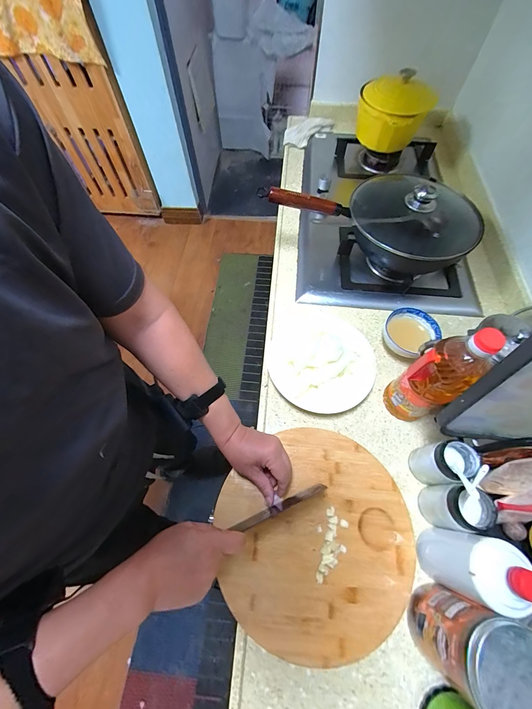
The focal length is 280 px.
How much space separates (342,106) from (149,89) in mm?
971

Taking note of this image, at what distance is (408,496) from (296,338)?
362mm

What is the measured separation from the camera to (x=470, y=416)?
0.411 meters

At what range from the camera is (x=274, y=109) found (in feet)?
6.144

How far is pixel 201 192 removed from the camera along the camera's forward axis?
1910 millimetres

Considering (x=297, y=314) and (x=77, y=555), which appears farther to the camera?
(x=297, y=314)

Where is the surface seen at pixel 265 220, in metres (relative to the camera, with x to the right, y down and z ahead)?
(-0.005, -0.926, 1.957)

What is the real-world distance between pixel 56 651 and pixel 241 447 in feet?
0.895

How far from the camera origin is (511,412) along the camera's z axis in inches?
15.46

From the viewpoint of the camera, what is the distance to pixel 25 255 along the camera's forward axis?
196 millimetres

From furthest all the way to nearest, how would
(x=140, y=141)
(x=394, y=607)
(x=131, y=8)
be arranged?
(x=140, y=141) → (x=131, y=8) → (x=394, y=607)

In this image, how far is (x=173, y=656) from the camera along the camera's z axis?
1020 millimetres

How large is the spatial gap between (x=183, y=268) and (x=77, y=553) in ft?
5.637

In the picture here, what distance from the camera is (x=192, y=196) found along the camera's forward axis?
6.054 feet

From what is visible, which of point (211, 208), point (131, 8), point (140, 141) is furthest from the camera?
point (211, 208)

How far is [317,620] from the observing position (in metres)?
0.412

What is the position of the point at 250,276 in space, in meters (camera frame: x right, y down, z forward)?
(-0.096, -0.482, 1.757)

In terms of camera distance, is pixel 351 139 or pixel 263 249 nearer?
pixel 351 139

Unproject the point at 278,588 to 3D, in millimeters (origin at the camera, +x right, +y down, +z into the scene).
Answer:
(19, 354, 427)

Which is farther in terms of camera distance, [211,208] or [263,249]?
[211,208]

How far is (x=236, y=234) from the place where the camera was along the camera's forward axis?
188.6 cm

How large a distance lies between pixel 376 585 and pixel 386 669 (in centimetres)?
10.0

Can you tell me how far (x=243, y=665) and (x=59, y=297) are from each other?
1.771ft
